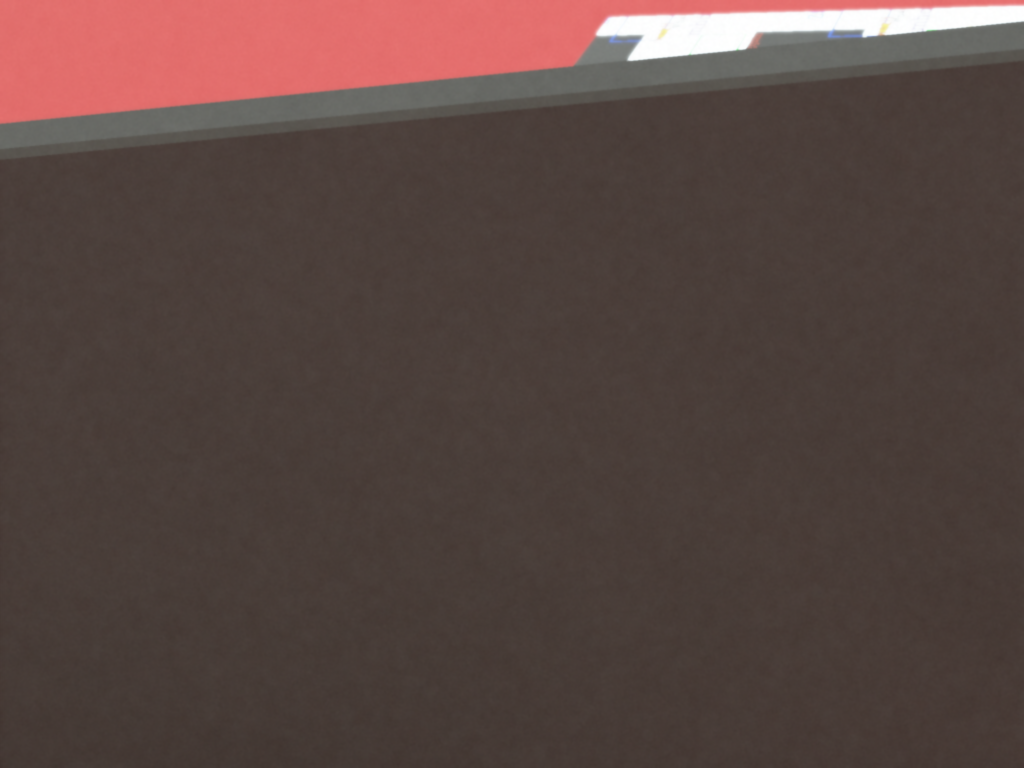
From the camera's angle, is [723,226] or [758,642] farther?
[758,642]

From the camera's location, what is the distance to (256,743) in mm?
373

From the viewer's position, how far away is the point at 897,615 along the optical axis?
1.094 ft

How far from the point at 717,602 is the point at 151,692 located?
9.8 centimetres

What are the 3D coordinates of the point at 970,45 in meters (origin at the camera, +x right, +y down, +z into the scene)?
(0.055, -0.041, 0.266)

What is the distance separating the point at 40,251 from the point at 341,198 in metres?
0.044

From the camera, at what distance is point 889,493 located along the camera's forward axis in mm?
316

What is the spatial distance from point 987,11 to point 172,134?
1.520 feet

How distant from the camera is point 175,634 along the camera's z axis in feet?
1.165

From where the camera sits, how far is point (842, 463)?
1.026 ft

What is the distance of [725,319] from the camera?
0.973 feet

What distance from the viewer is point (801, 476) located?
31.5 centimetres

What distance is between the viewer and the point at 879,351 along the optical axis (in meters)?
0.297

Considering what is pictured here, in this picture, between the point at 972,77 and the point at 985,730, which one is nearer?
the point at 972,77

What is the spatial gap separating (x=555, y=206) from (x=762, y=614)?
0.084 meters

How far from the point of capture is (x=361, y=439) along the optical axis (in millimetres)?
320

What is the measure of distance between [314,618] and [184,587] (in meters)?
0.021

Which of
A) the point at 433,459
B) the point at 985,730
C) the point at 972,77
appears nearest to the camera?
the point at 972,77

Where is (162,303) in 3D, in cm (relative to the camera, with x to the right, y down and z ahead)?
(-4.9, -1.1, 30.5)

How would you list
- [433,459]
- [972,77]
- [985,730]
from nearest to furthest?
[972,77], [433,459], [985,730]

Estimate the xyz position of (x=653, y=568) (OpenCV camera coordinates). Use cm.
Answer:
(2.1, 2.8, 33.2)
